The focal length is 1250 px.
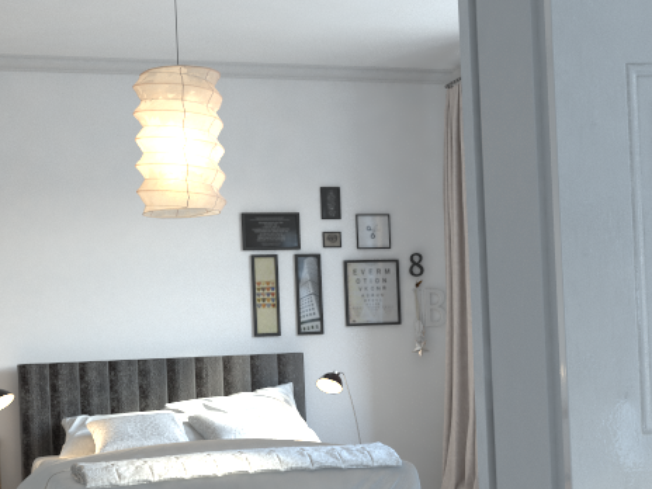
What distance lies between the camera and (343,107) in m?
7.96

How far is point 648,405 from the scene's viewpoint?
2.00 meters

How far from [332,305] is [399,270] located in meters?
0.51

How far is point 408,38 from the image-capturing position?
7.25m

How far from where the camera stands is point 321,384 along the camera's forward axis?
7.20 m

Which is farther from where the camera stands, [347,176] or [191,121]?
[347,176]

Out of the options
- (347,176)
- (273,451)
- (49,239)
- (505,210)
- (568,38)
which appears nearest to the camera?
(568,38)

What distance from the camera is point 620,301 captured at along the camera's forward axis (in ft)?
6.58

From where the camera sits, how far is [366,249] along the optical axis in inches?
312

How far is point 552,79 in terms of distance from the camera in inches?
79.8

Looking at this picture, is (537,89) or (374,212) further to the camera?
(374,212)

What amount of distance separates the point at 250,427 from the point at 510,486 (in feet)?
15.3

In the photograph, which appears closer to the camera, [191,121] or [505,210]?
[505,210]

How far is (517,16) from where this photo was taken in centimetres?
216

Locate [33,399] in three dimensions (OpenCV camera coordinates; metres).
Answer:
(-1.66, 0.88, 7.07)

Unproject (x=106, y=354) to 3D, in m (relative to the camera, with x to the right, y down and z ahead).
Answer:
(-1.30, 0.65, 7.37)

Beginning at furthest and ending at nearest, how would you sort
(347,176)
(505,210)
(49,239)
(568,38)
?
(347,176) → (49,239) → (505,210) → (568,38)

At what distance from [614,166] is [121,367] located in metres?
5.52

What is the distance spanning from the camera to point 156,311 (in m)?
7.49

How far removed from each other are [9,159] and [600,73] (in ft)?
18.9

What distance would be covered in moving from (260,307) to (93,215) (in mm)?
1140

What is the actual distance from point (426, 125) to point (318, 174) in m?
0.81

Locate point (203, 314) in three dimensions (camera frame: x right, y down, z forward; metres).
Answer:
(-0.74, 0.42, 7.56)
